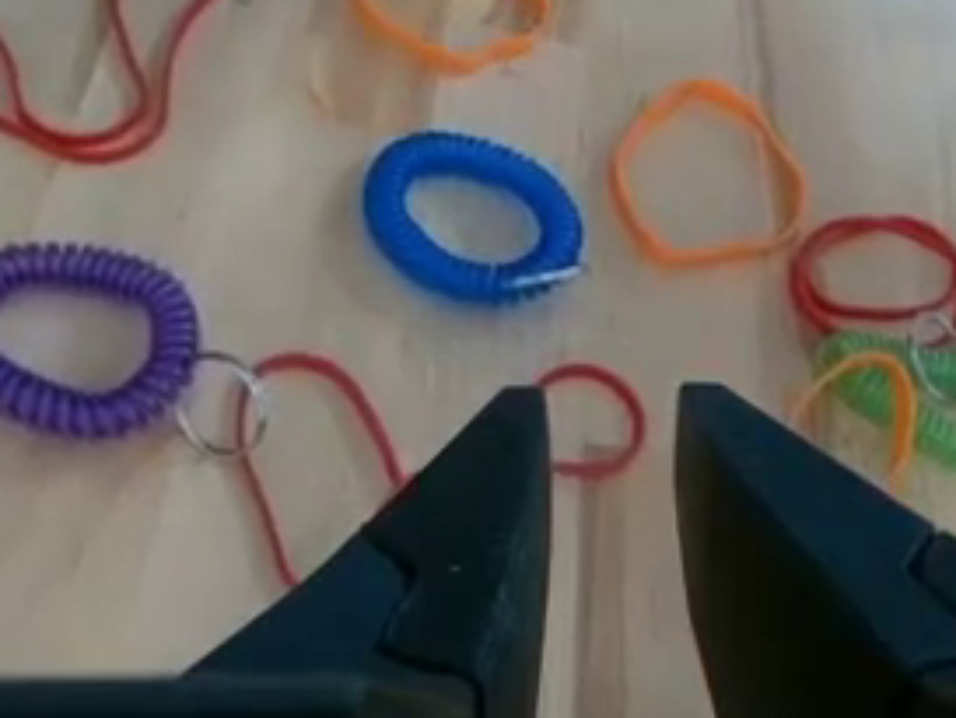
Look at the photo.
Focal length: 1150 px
Prompt: Suppose a toss meant for the purple coil at x=78, y=415 hit the blue coil at x=435, y=155 instead. Did it go wide to the right or left of the target, as seen by the camera?
Response: right

Prompt: Which direction, as seen by the camera, would carry the blue coil at x=435, y=155 toward the purple coil at x=78, y=415 rather than away from it: left or right?
Response: left

